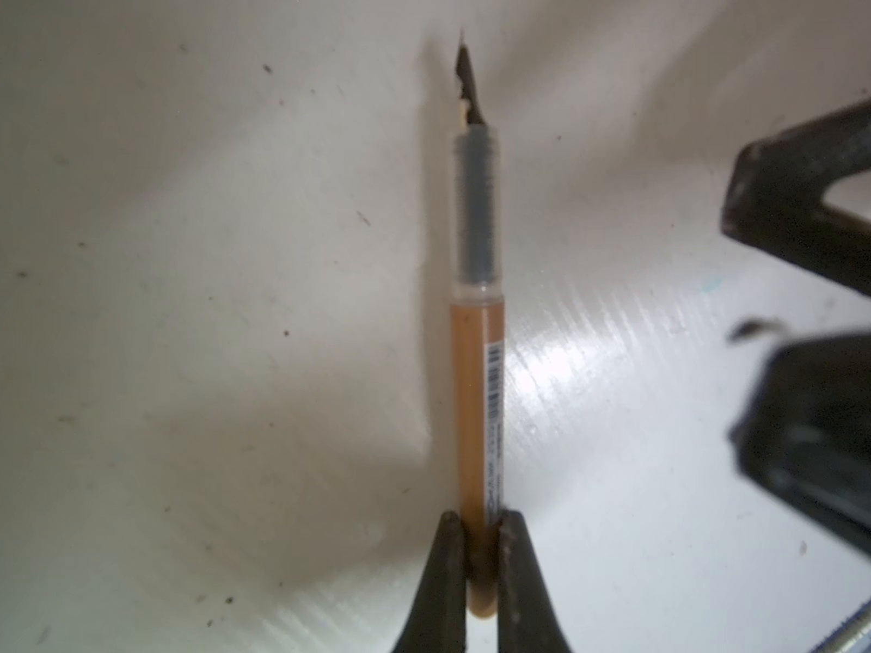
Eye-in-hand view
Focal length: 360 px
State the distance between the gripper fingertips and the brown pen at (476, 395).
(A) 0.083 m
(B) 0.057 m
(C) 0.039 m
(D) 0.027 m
C
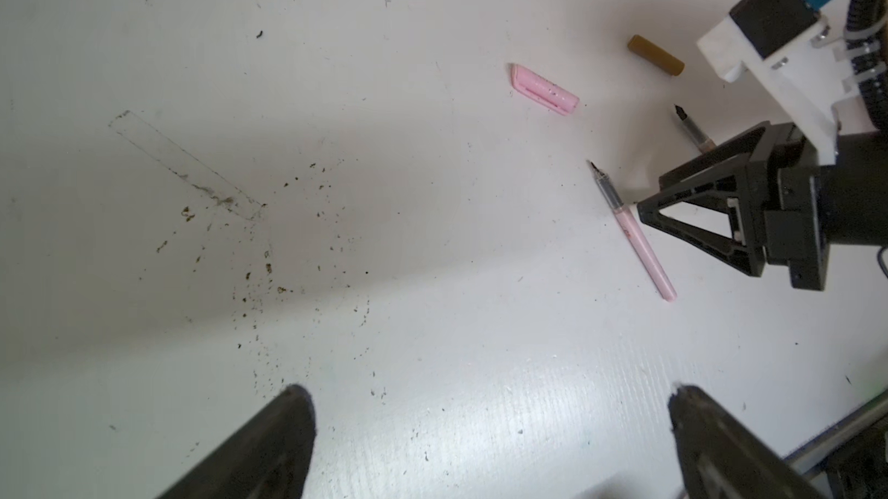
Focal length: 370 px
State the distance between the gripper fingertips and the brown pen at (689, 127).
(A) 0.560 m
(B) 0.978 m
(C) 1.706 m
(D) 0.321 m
D
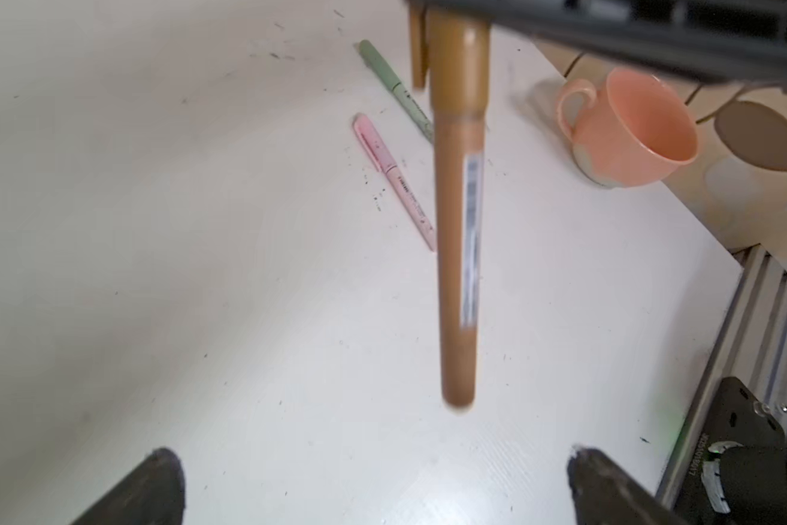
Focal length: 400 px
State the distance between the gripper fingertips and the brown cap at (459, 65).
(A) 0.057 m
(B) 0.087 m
B
